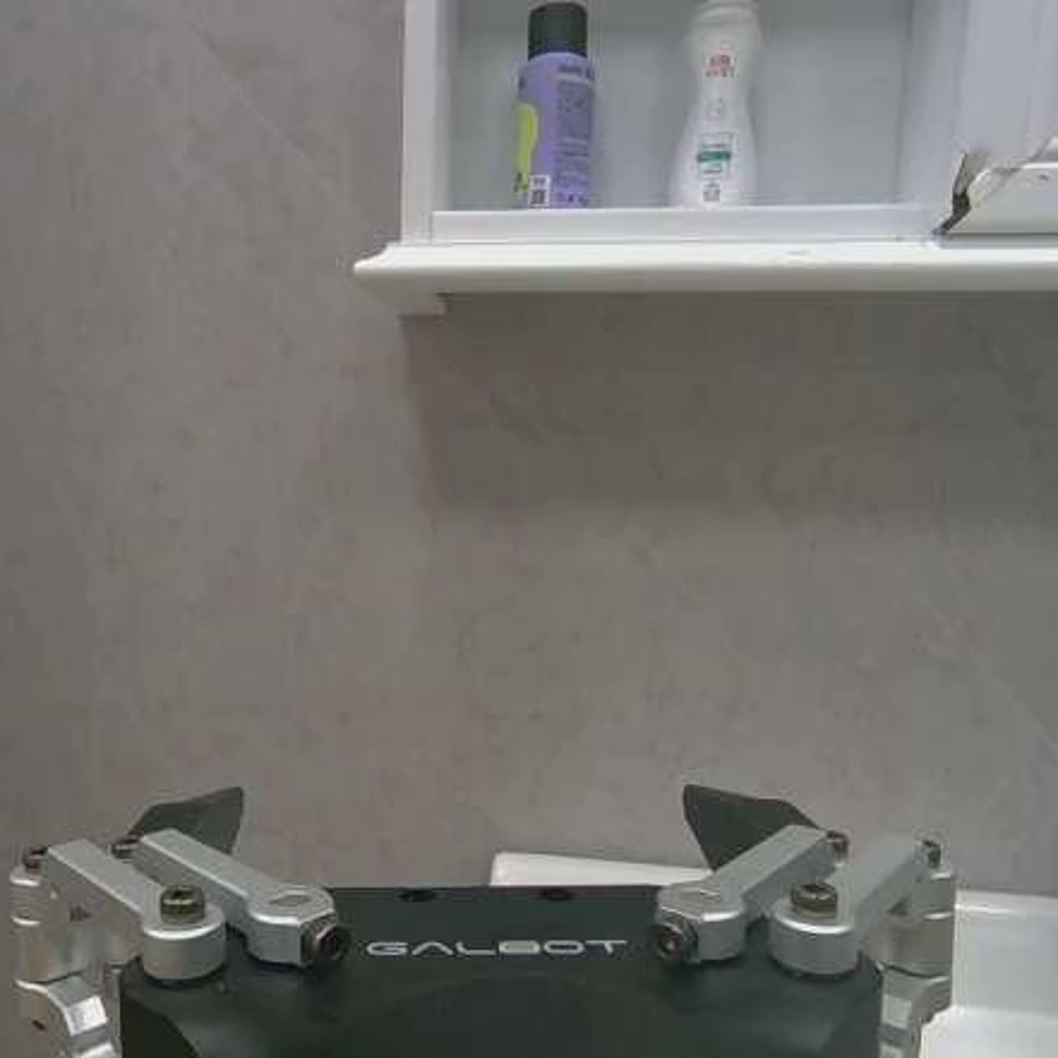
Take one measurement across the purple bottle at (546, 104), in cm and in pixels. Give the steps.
True size ~ 4.1 cm
Opposite edges: (518, 104), (590, 106)
Size in pixels = sqrt((590 - 518)**2 + (106 - 104)**2) = 72 px
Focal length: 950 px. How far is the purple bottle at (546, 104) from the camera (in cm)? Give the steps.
Depth = focal length * true size / size in pixels = 950 * 4.1 / 72 = 54.1 cm
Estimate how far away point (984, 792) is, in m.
0.606
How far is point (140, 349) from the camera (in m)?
0.665
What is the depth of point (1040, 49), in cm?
44.4
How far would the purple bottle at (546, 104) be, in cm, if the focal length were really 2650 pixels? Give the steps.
Depth = focal length * true size / size in pixels = 2650 * 4.1 / 72 = 150.9 cm
